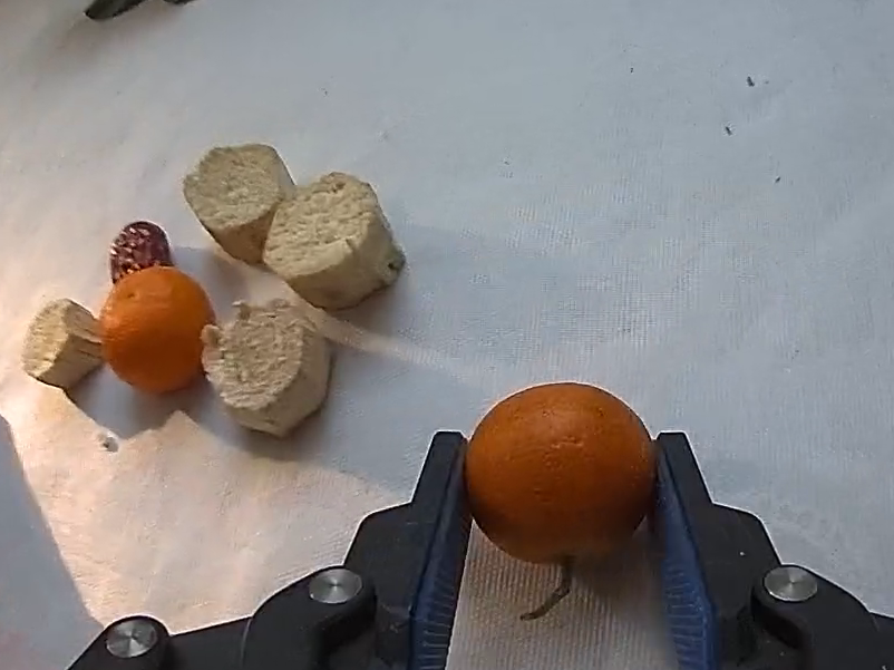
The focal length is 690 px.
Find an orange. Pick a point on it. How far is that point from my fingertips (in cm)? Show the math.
Where the fingertips would meet: pixel (551, 470), depth ≈ 12.9 cm
Orange: pixel (561, 472), depth ≈ 10.3 cm
Forward = object depth − fingertip depth = 10.3 − 12.9 = -2.6 cm
Right of the fingertips ≈ 0.1 cm
Down from the fingertips ≈ -0.7 cm
Straight-line distance = √(forward² + right² + down²) = √((-2.6)² + 0.1² + (-0.7)²) = 2.7 cm
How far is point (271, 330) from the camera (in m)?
0.143
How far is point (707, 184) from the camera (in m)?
0.163
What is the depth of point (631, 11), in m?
0.202
